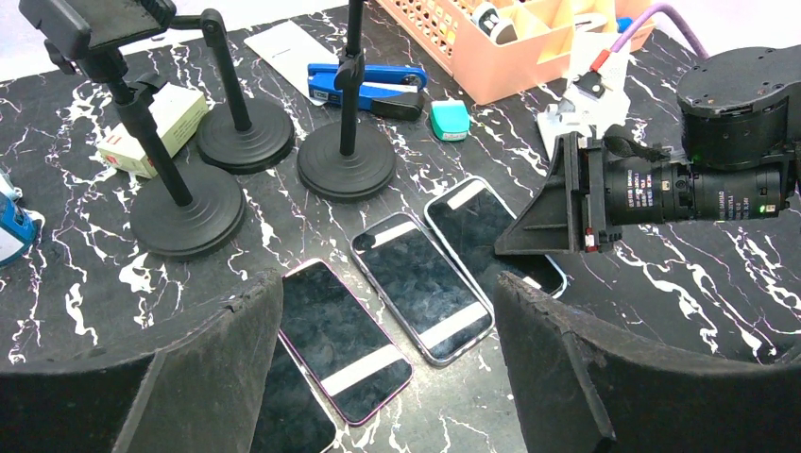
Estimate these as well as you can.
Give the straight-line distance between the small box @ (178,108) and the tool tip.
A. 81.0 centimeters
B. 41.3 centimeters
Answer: B. 41.3 centimeters
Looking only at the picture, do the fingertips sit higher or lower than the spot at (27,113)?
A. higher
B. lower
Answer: B. lower
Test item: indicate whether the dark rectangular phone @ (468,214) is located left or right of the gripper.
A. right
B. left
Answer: A. right
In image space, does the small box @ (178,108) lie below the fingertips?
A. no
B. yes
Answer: A. no
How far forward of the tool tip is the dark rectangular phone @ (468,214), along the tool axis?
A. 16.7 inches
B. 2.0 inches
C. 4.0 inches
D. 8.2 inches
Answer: D. 8.2 inches
